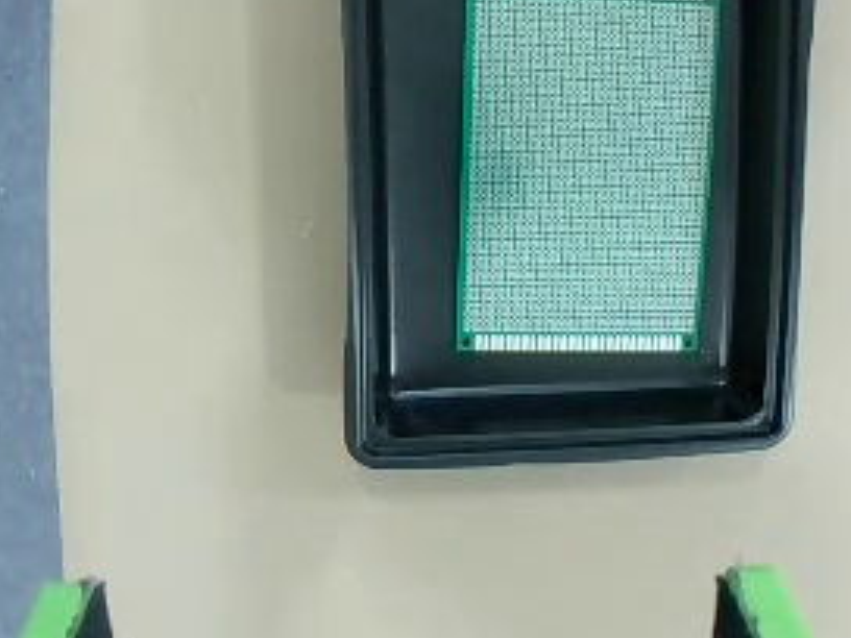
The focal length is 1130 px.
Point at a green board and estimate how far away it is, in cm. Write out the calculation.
Location: (589, 79)
Opposite edges: (465, 161), (712, 168)
Size in the image = √((712 - 465)² + (168 - 161)²) = 247 px
Real size ≈ 7.9 cm
Distance from the camera = focal length × real size / size in the image = 1130 × 7.9 / 247 = 36.1 cm
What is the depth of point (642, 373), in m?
0.362
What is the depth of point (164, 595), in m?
0.378
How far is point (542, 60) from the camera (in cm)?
34.1
